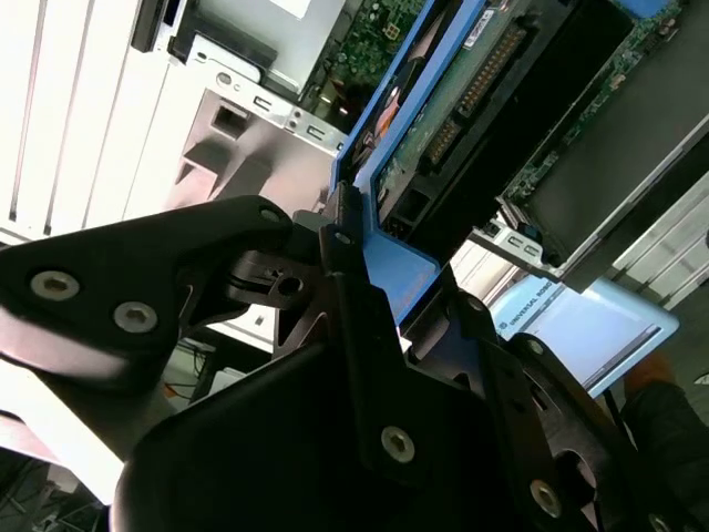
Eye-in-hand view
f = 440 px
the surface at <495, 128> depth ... 12.1cm
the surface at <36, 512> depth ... 208.2cm
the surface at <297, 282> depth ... 11.5cm
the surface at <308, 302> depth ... 11.6cm
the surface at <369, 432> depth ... 6.6cm
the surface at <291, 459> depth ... 6.4cm
